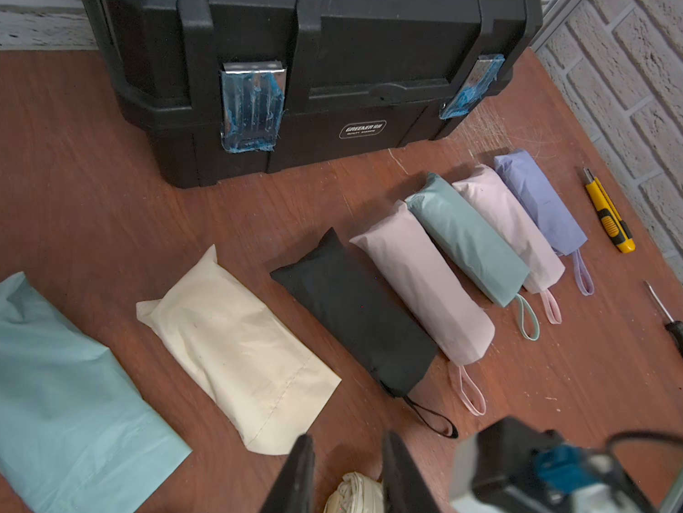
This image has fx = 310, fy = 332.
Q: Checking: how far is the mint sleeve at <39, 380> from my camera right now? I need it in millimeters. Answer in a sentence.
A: Measured from the camera, the mint sleeve at <39, 380> is 214 mm away.
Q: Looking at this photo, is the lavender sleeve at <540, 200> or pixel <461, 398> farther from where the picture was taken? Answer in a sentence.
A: Of the lavender sleeve at <540, 200> and pixel <461, 398>, the camera is farther from the lavender sleeve at <540, 200>.
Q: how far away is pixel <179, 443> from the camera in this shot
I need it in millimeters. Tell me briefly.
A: The distance between the lens and pixel <179, 443> is 225 mm.
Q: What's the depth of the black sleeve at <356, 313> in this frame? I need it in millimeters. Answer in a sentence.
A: Relative to the camera, the black sleeve at <356, 313> sits at a depth of 293 mm.
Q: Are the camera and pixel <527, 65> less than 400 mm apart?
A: no
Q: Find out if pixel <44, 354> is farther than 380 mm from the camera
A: no
